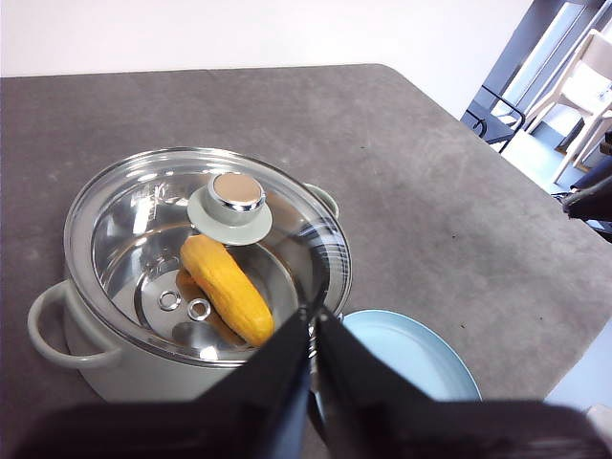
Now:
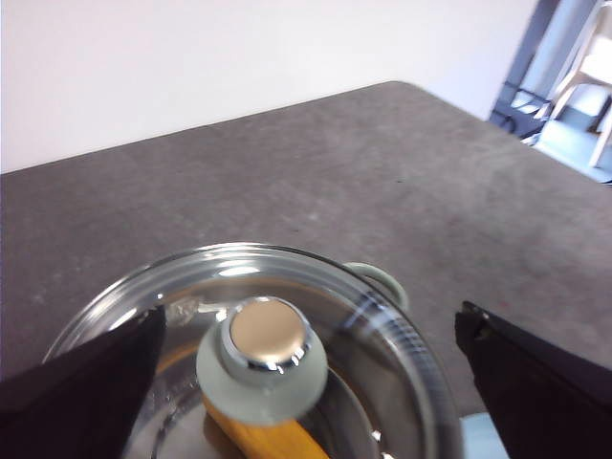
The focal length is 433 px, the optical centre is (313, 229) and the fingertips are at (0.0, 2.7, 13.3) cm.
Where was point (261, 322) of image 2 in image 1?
[235, 187]
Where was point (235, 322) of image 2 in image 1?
[217, 180]
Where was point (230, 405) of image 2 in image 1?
[206, 228]
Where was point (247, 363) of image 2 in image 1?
[222, 203]
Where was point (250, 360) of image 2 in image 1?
[224, 201]
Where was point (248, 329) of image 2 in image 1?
[225, 187]
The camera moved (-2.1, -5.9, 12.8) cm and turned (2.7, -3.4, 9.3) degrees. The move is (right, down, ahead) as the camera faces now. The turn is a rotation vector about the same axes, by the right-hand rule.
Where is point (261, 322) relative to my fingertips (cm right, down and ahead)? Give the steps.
In image 1: (235, 187)
Lens distortion: small
With the camera's turn undone = (235, 187) rotated by (-2.7, 3.4, -9.3) degrees = (257, 219)
Parallax in y = 219 − 322 = -103 px
Pixels from centre = 219 − 229 = -10 px
Depth = (focal length × move down − pixels from centre × move ahead) ÷ parallax = (433 × (-5.9) − (-10) × 12.8) ÷ (-103) = (-2554.7 − (-128)) ÷ (-103) = -2426.7 ÷ (-103) = 23.6 cm
Right of the camera = (x − centre x) × depth ÷ focal length = (261 − 313) × 23.6 ÷ 433 = -2.8 cm
Down from the camera = (y − centre y) × depth ÷ focal length = (322 − 229) × 23.6 ÷ 433 = 5.1 cm
Offset = (right, down, depth) − fingertips = (-2.8, 5.1, 23.6) − (0.0, 2.7, 13.3) = (-2.8, 2.4, 10.3) cm
Between the fingers? no
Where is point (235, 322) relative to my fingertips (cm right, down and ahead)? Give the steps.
In image 1: (217, 180)
Lens distortion: small
With the camera's turn undone = (217, 180) rotated by (-2.7, 3.4, -9.3) degrees = (239, 215)
Parallax in y = 215 − 322 = -107 px
Pixels from centre = 215 − 229 = -14 px
Depth = (focal length × move down − pixels from centre × move ahead) ÷ parallax = (433 × (-5.9) − (-14) × 12.8) ÷ (-107) = (-2554.7 − (-179.2)) ÷ (-107) = -2375.5 ÷ (-107) = 22.2 cm
Right of the camera = (x − centre x) × depth ÷ focal length = (235 − 313) × 22.2 ÷ 433 = -4.0 cm
Down from the camera = (y − centre y) × depth ÷ focal length = (322 − 229) × 22.2 ÷ 433 = 4.8 cm
Offset = (right, down, depth) − fingertips = (-4.0, 4.8, 22.2) − (0.0, 2.7, 13.3) = (-4.0, 2.1, 8.9) cm
Between the fingers? no
